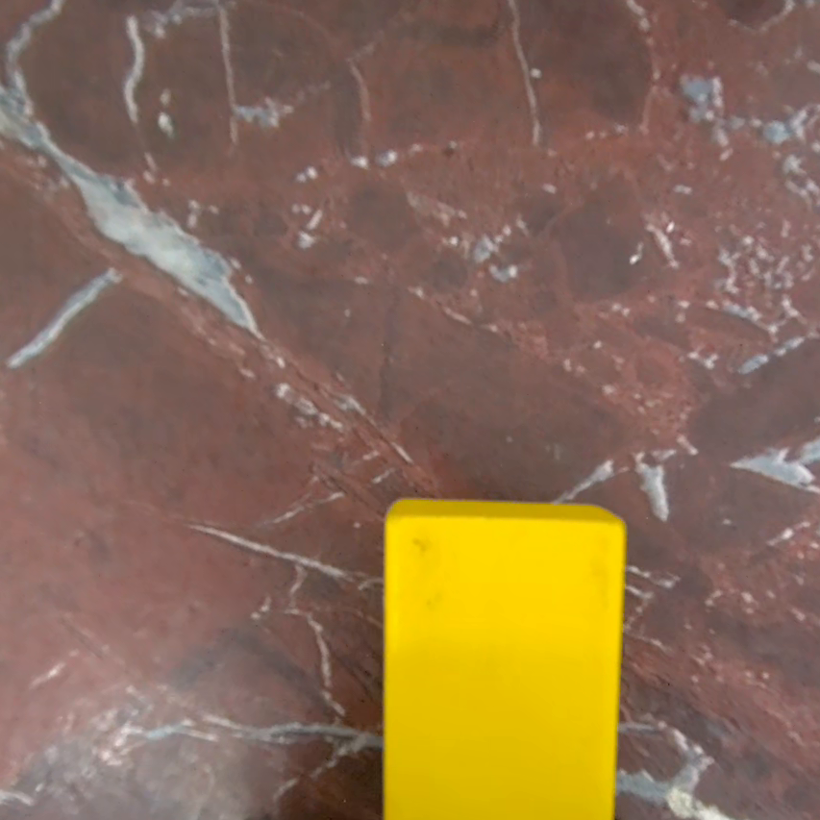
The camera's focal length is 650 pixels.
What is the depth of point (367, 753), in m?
0.10
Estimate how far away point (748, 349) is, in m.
0.10
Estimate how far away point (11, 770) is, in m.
0.10
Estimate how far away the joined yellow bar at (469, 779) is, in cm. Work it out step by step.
True span ~ 2.9 cm
Opposite edges: (385, 779), (614, 781)
Span in the image = sqrt((614 - 385)**2 + (781 - 779)**2) = 229 px
Depth = focal length * true span / span in the image = 650 * 2.9 / 229 = 8.2 cm
